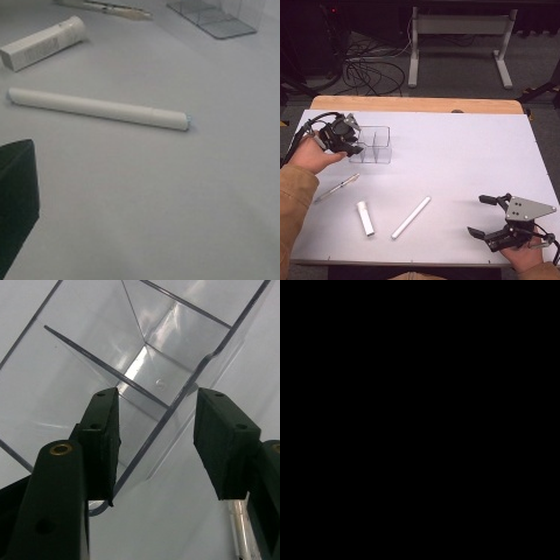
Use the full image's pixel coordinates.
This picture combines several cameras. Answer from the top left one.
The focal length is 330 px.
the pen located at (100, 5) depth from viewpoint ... 42.1 centimeters.
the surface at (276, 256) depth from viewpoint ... 16.9 centimeters.
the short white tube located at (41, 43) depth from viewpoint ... 31.3 centimeters.
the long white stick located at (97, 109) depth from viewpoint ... 24.8 centimeters.
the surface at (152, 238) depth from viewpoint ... 17.6 centimeters.
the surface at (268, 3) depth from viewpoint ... 46.3 centimeters.
